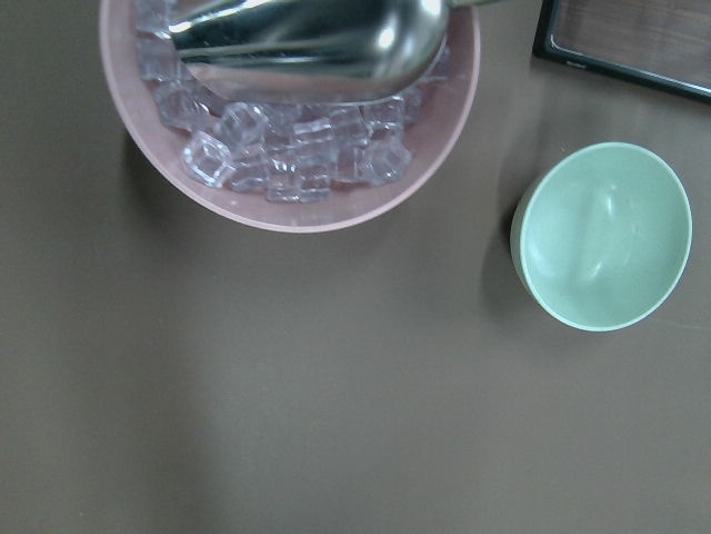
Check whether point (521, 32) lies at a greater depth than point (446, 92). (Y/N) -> Y
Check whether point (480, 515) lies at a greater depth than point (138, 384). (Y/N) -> Y
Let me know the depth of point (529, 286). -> Approx. 36.4 cm
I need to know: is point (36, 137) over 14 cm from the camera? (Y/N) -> Y
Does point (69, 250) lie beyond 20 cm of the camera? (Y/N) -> Y
